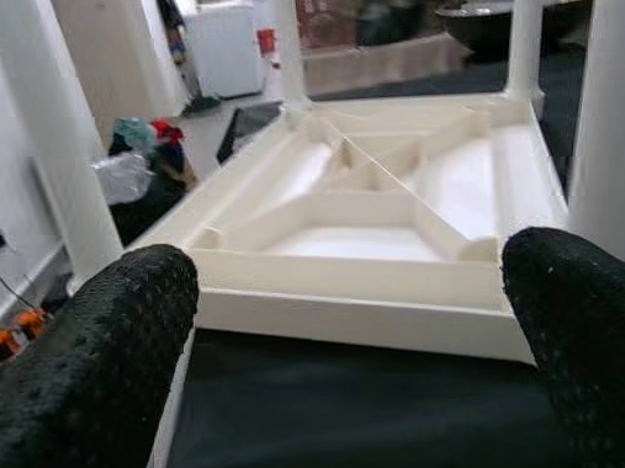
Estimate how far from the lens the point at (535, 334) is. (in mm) About 90mm
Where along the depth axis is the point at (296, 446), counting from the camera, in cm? About 25.1cm
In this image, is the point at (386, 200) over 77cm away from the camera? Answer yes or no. No
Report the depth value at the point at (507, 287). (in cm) About 10.1cm
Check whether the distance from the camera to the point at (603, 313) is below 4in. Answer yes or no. Yes
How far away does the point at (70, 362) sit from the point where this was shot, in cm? About 6.3cm
